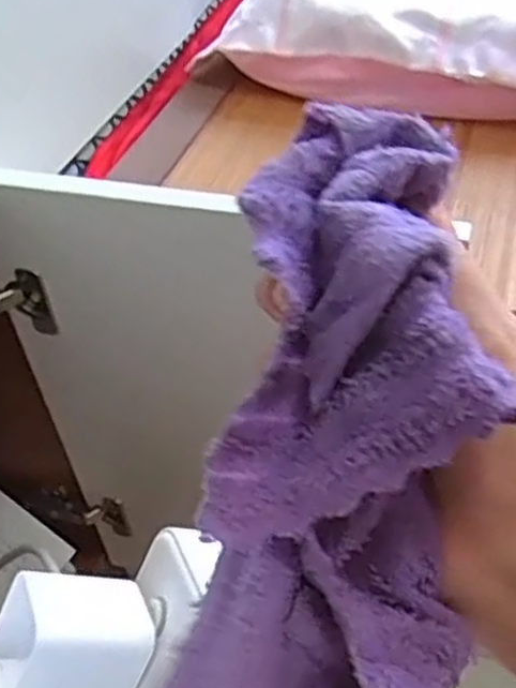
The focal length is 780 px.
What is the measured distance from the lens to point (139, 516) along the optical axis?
0.75 metres

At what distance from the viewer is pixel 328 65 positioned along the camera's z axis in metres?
0.72

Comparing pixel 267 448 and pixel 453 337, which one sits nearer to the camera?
pixel 453 337

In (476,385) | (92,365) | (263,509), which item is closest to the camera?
(476,385)

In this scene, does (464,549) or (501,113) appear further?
(501,113)

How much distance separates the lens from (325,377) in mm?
189

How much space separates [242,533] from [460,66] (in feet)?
1.94

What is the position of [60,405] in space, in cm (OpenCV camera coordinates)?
(-16.2, 5.1, 66.1)

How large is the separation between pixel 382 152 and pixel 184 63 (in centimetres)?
63.9

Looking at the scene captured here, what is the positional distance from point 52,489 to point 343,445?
0.64m

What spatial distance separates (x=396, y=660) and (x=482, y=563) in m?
0.04

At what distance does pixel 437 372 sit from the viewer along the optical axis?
178 millimetres

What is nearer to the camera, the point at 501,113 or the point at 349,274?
the point at 349,274

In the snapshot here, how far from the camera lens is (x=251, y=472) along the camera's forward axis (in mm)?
201

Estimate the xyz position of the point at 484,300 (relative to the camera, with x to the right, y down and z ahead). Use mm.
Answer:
(61, -12, 208)

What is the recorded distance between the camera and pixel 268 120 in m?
0.72

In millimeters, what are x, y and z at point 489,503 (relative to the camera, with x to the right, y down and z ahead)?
(62, 42, 203)

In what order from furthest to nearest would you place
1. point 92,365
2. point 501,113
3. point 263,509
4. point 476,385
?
point 501,113 → point 92,365 → point 263,509 → point 476,385

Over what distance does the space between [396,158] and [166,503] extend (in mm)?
561

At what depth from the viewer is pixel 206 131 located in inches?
28.34

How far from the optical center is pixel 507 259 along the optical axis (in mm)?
579

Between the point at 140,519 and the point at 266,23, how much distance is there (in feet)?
1.56

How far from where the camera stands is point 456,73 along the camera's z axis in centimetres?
67.9
